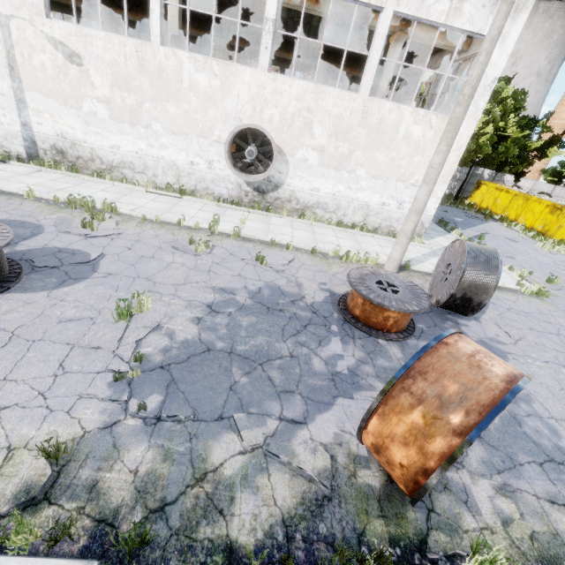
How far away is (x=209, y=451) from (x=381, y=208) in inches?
501

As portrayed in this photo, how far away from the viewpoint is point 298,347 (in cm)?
583

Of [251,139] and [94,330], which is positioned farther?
[251,139]

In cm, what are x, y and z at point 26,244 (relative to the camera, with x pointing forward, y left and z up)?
(708, 641, 94)

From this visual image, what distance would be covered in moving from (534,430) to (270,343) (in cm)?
511

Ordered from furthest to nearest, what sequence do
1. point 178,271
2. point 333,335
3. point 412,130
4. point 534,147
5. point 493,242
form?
point 534,147, point 493,242, point 412,130, point 178,271, point 333,335

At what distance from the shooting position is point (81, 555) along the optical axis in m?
2.71

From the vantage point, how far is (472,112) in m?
11.5

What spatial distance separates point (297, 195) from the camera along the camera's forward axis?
13281 millimetres

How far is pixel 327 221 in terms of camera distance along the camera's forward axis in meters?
13.4

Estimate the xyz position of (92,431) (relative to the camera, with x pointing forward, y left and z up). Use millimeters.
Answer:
(3672, 2473, -1933)

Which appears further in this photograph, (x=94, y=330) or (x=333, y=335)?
(x=333, y=335)

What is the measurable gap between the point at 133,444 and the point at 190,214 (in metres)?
9.12

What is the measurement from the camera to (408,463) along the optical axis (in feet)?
9.89

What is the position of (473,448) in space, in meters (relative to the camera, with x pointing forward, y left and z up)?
(4.58, -3.10, -2.70)

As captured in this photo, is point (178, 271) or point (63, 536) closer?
point (63, 536)

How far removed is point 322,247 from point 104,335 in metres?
7.98

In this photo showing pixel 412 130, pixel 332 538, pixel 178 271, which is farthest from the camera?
pixel 412 130

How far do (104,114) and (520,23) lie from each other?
16.2 meters

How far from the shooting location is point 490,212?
85.9 feet

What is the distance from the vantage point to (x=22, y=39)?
417 inches

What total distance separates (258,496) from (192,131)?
42.6ft

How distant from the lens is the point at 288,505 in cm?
340
